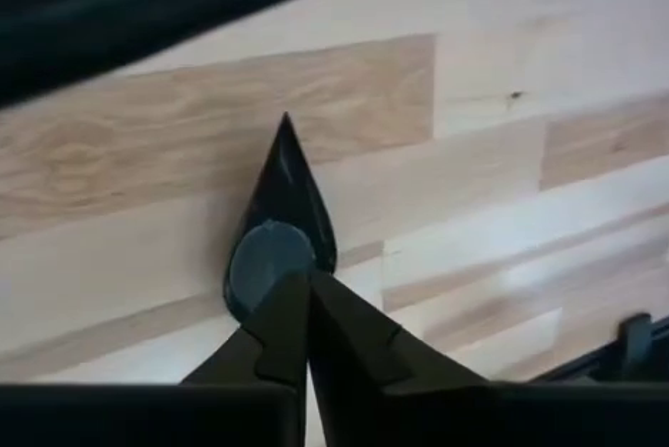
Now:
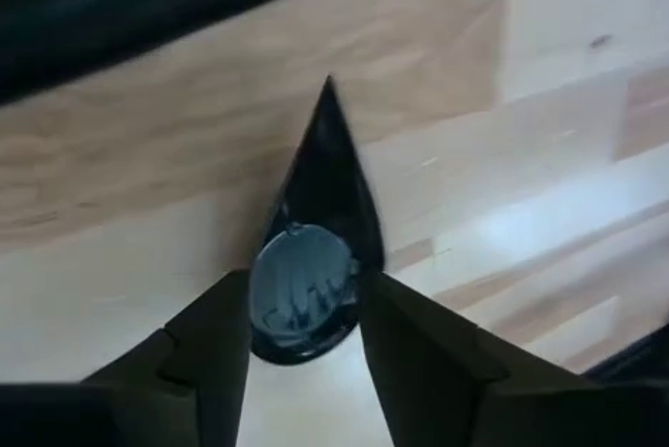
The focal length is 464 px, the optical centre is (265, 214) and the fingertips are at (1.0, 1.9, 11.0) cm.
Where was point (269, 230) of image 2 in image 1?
[246, 224]
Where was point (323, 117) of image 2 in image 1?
[282, 143]
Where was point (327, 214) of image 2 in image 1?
[289, 216]
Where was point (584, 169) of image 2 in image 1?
[513, 194]
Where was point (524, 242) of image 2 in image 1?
[466, 251]
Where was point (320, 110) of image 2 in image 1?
[279, 138]
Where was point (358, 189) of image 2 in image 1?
[311, 199]
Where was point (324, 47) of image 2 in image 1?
[290, 93]
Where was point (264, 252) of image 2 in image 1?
[245, 239]
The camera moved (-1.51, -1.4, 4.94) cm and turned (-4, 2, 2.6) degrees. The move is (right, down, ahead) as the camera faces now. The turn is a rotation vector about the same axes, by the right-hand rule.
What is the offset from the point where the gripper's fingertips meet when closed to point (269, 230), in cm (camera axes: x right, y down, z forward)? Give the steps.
In image 1: (246, 224)
Lens distortion: small
Without the rotation = (246, 224) rotated by (4, -2, -2.6) degrees = (229, 193)
Disparity in x = 229 - 269 = -40 px
Pixels from centre = 229 - 265 = -36 px
Depth = (focal length × move right - pixels from centre × move ahead) / disparity = (464 × (-1.51) - (-36) × 4.94) / (-40) = (-700.64 - (-177.84)) / (-40) = -522.8 / (-40) = 13.1 cm
Right of the camera = (x - centre x) × depth / focal length = (269 - 265) × 13.1 / 464 = 0.1 cm
Down from the camera = (y - centre y) × depth / focal length = (230 - 214) × 13.1 / 464 = 0.5 cm
Offset = (right, down, depth) - fingertips = (0.1, 0.5, 13.1) - (1.0, 1.9, 11.0) = (-0.9, -1.4, 2.1) cm
Between the fingers? no
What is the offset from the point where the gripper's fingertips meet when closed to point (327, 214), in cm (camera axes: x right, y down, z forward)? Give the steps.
In image 1: (289, 216)
Lens distortion: small
Without the rotation = (289, 216) rotated by (4, -2, -2.6) degrees = (272, 183)
Disparity in x = 272 - 327 = -55 px
Pixels from centre = 272 - 265 = 7 px
Depth = (focal length × move right - pixels from centre × move ahead) / disparity = (464 × (-1.51) - 7 × 4.94) / (-55) = (-700.64 - 34.58) / (-55) = -735.22 / (-55) = 13.4 cm
Right of the camera = (x - centre x) × depth / focal length = (327 - 265) × 13.4 / 464 = 1.8 cm
Down from the camera = (y - centre y) × depth / focal length = (214 - 214) × 13.4 / 464 = 0.0 cm
Offset = (right, down, depth) - fingertips = (1.8, 0.0, 13.4) - (1.0, 1.9, 11.0) = (0.8, -1.9, 2.4) cm
Between the fingers? no
